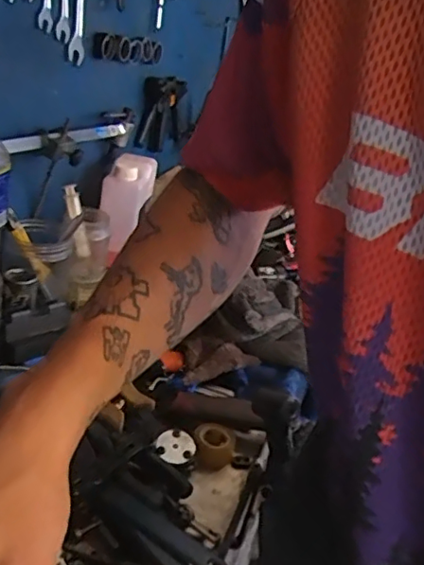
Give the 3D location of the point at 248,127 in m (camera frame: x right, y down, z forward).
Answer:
(0.024, -0.101, 0.362)

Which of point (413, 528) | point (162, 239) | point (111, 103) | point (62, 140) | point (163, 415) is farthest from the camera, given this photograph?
point (111, 103)

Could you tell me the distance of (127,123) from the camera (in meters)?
0.934

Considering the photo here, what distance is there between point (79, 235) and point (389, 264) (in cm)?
61.8

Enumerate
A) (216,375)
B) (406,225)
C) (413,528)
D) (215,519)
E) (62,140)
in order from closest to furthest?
(406,225) → (413,528) → (215,519) → (216,375) → (62,140)

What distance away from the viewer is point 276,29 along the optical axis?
0.283 metres

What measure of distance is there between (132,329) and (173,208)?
102mm

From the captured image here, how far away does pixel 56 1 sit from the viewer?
2.377 feet

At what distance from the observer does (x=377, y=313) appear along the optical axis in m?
0.265

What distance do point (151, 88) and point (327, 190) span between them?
33.78 inches

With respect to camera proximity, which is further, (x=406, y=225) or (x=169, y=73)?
(x=169, y=73)

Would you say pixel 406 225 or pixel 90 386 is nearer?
pixel 406 225

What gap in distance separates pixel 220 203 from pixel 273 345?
1.146 feet

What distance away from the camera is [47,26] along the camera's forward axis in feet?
2.369

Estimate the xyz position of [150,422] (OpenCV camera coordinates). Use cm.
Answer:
(-6.2, 13.8, 56.3)

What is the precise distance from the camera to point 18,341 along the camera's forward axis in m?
0.652

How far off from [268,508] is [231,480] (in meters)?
0.041

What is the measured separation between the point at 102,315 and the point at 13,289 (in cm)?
40.2

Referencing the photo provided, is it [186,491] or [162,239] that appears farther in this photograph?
[186,491]

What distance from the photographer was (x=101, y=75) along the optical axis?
886 mm

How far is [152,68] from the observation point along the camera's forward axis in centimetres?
103.3

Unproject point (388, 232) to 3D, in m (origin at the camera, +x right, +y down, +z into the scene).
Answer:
(0.079, -0.023, 0.258)

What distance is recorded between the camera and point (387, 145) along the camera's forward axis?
0.248 meters
